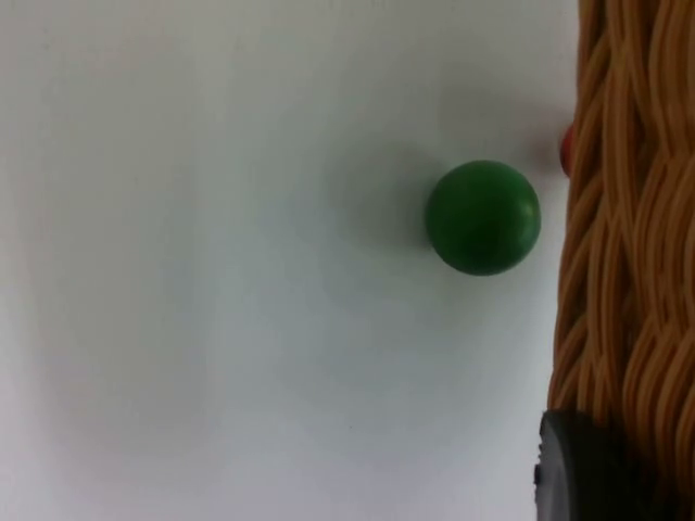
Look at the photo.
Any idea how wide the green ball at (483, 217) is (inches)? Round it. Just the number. 2
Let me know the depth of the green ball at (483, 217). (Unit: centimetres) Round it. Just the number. 25
